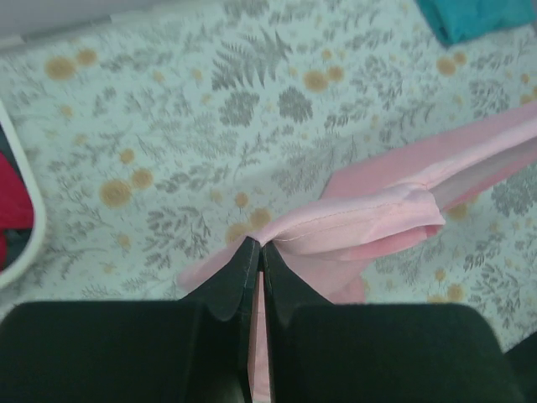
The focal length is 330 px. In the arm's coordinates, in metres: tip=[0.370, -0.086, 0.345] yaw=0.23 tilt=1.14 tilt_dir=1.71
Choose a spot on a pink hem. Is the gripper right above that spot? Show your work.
Pink hem: at (368, 222)
Where the gripper would land: (214, 273)
Gap right in the image ≈ 0.052 m
Gap up in the image ≈ 0.011 m
Image right, in the arm's axes = (cos(yaw), sin(yaw)) = (cos(0.23), sin(0.23)) = (0.974, 0.228)
Image up, in the arm's axes = (-sin(yaw), cos(yaw)) = (-0.228, 0.974)
Move = gap right × image right + gap up × image up = 0.052 × (0.974, 0.228) + 0.011 × (-0.228, 0.974) = (0.048, 0.023) m
Goal = tip + move = (0.370, -0.086) + (0.048, 0.023) = (0.418, -0.063) m
Length of the move = √(0.048² + 0.023²) = 0.053 m
Lined up (within 0.02 m)? 0.053 ≥ 0.02, so no
